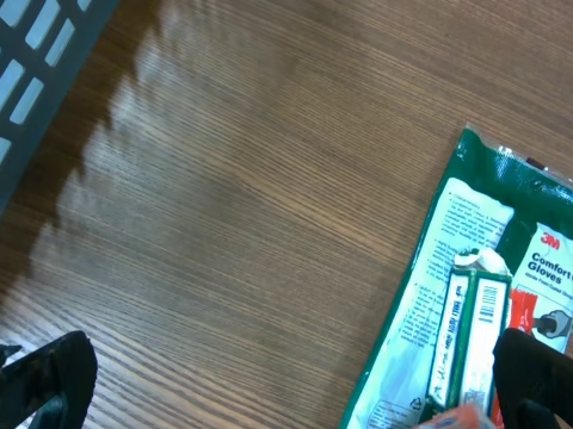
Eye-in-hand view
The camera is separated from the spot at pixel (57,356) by 82 mm.
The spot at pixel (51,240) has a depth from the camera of 259 mm.
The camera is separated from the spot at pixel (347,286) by 269 mm.
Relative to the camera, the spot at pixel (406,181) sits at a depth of 278 mm.
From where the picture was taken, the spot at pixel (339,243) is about 271 mm away.
